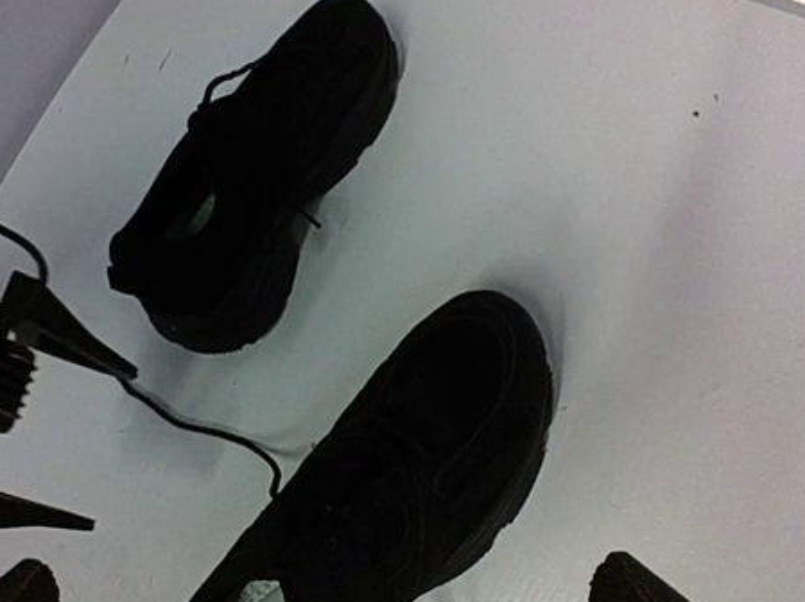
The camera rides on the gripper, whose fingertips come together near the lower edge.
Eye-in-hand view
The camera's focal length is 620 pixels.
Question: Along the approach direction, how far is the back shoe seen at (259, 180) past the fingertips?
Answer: around 29.4 cm

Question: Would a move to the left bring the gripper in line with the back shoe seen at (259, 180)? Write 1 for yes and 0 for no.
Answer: 1

